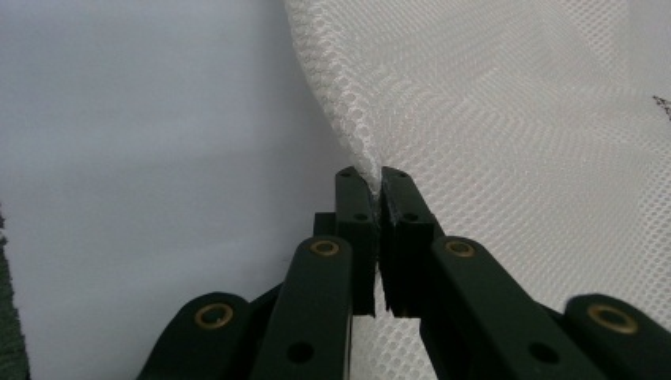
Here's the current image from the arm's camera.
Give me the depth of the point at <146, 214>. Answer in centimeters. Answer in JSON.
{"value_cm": 11.3}
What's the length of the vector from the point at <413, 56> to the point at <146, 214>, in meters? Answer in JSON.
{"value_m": 0.140}
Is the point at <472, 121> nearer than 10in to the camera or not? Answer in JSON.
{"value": true}
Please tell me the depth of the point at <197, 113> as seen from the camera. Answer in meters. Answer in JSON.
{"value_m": 0.128}
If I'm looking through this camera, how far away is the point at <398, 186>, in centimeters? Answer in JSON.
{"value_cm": 9.6}
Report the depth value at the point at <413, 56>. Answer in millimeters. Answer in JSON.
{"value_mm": 173}
